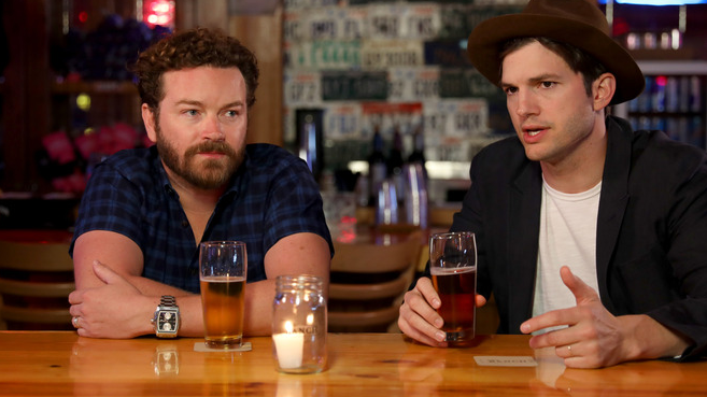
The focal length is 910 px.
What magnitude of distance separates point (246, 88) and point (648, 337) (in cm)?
109

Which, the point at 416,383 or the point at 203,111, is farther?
the point at 203,111

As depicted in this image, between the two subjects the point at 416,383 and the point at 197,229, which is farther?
the point at 197,229

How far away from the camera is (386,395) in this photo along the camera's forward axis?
127 cm

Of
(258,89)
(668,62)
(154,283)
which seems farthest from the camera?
(668,62)

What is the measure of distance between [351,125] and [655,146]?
375 cm

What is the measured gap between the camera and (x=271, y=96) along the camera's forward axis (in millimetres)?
5341

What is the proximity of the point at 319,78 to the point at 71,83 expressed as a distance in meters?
1.48

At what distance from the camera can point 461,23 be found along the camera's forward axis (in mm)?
5573

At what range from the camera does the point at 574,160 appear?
81.4 inches

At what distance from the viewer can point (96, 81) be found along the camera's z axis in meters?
5.05

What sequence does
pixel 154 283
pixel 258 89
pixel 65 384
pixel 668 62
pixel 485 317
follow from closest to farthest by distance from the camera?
pixel 65 384 → pixel 154 283 → pixel 485 317 → pixel 258 89 → pixel 668 62

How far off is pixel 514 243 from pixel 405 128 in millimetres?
3623

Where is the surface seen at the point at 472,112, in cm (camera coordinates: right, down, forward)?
(74, -53, 562)

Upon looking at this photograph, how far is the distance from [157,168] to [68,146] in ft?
7.00

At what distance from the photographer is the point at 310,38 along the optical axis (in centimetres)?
565

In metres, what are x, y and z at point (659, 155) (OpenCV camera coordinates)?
(0.67, -0.09, 1.98)

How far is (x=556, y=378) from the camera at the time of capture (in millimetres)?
1363

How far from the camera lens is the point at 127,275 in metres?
1.89

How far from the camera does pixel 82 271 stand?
1.89m

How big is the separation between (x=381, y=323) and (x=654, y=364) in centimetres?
128

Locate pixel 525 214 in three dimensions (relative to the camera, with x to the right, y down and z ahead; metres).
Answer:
(0.39, 0.04, 2.08)

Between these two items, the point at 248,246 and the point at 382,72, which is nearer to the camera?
the point at 248,246
